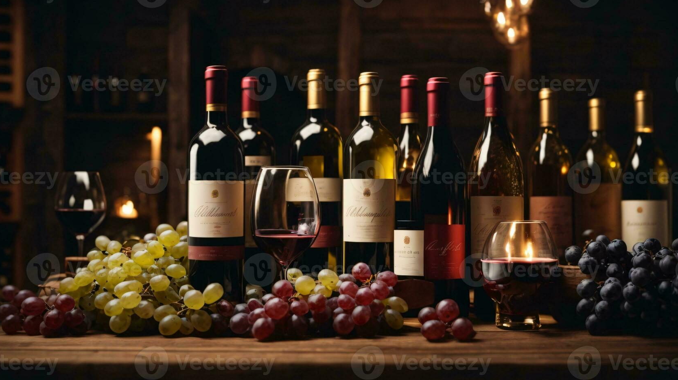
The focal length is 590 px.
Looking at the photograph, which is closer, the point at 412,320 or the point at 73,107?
the point at 412,320

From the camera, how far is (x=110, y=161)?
2.72 m

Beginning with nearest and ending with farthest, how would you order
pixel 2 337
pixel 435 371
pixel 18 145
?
pixel 435 371 → pixel 2 337 → pixel 18 145

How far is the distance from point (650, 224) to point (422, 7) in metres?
1.71

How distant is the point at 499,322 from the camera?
37.4 inches

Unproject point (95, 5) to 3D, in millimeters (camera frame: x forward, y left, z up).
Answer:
(2749, 1131, 856)

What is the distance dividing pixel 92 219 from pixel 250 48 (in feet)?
5.19

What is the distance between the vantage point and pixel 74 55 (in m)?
2.71

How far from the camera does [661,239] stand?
136 cm

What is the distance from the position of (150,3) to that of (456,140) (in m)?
1.57

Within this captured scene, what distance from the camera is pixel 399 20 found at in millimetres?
2759

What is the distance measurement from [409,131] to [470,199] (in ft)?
0.76

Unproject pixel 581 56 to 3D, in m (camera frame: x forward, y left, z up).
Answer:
(2.66, -1.10, 0.60)

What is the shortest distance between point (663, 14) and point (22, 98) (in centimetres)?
281

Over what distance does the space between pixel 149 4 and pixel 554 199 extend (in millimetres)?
2209

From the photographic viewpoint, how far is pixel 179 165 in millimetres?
2600

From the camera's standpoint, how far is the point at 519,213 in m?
1.04

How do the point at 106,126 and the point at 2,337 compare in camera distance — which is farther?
the point at 106,126

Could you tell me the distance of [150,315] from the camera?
89cm

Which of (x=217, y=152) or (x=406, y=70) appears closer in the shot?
(x=217, y=152)

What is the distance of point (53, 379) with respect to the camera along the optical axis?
0.73m

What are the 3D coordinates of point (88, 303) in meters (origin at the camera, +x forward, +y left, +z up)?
(0.92, 0.39, -0.18)

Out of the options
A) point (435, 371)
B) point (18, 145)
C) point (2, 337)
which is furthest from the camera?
point (18, 145)
